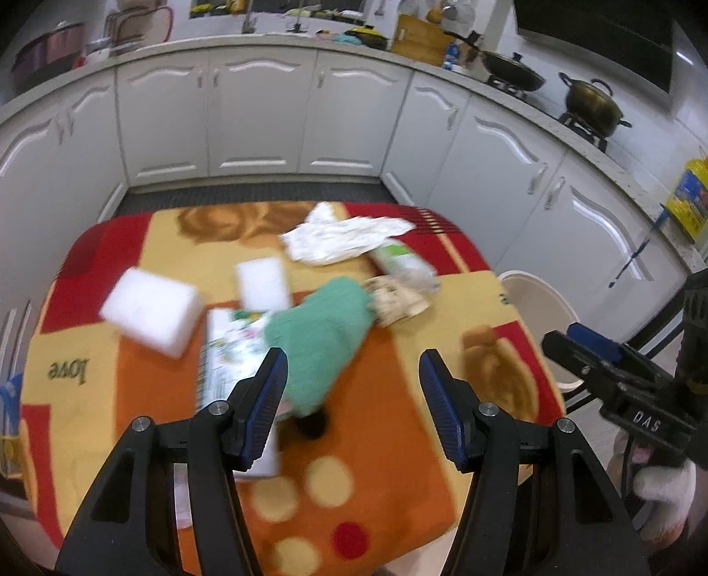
Between the point at (x=339, y=344) and the point at (x=183, y=378), how far is it?
1) 12.9 cm
2) 6.7 cm
1
Between the point at (x=275, y=177) and the point at (x=184, y=205), how far is it?
1) 98.4 cm
2) 46.9 cm
3) 22.4 cm
2
Between the point at (x=182, y=459) and the point at (x=324, y=128), how far is it?
1) 255.1 cm
2) 482.0 cm
3) 135.0 cm
4) 71.4 cm
3
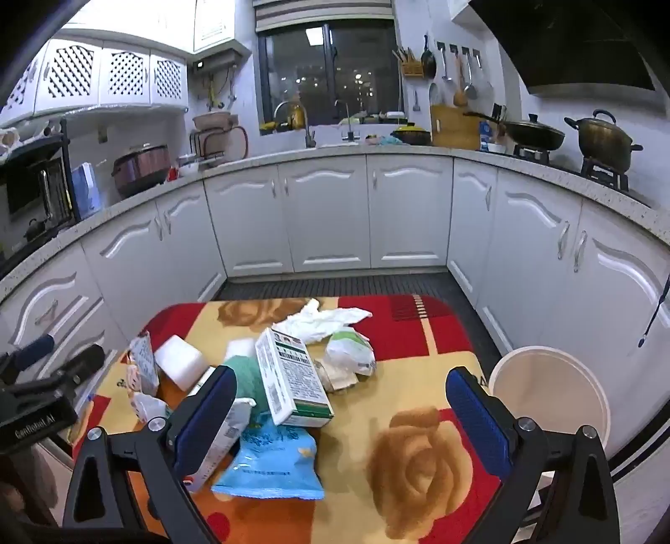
Between the point at (x=257, y=420) and the point at (x=431, y=136), how far is it?
1) 162.7 cm
2) 283.2 cm
3) 93.4 cm
1
Between the point at (x=330, y=91) and the point at (x=476, y=259), how far is it?
1) 256.3 cm
2) 91.2 cm
3) 54.4 cm
4) 152.9 cm
4
Between the point at (x=409, y=198) and the point at (x=404, y=323), how far is it?
1) 220.5 cm
2) 106.6 cm
2
